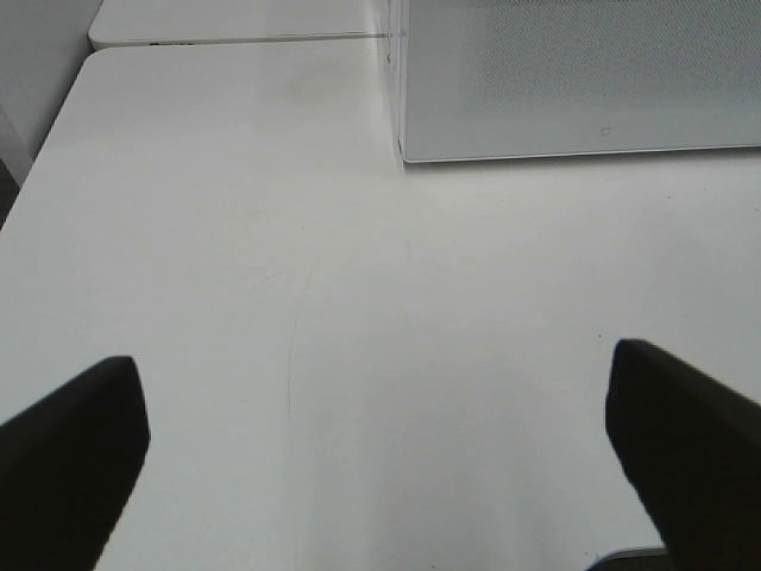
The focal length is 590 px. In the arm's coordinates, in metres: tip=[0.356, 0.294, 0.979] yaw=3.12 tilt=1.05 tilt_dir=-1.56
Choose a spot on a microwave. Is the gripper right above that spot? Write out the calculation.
Microwave: pixel (572, 82)
Spot straight below the gripper: below the image
Error right in the image ≈ 0.150 m
Error up in the image ≈ 0.358 m
Image right, in the arm's axes = (cos(yaw), sin(yaw)) = (cos(3.12), sin(3.12)) = (-1.000, 0.022)
Image up, in the arm's axes = (-sin(yaw), cos(yaw)) = (-0.022, -1.000)
Move = error right · image right + error up · image up = 0.150 · (-1.000, 0.022) + 0.358 · (-0.022, -1.000) = (-0.158, -0.355) m
Goal = tip + move = (0.356, 0.294) + (-0.158, -0.355) = (0.198, -0.061) m
Distance to move = √((-0.158)² + (-0.355)²) = 0.389 m
Lined up (within 0.02 m)? 0.389 ≥ 0.02, so no
